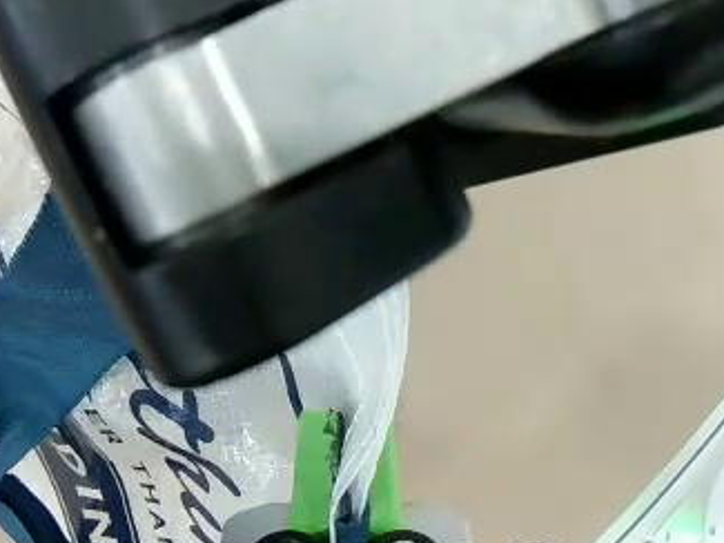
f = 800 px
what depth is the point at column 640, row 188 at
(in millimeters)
513 mm from the camera.

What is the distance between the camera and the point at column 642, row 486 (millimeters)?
511 mm, roughly.

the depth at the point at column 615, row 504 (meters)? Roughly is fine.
Its depth is about 0.50 m.

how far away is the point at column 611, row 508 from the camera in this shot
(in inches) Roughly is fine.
The point at column 611, row 508 sits about 20 in away.

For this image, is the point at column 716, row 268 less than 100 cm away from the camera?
yep

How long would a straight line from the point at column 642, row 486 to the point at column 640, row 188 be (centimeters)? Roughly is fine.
I'd say 20 cm.

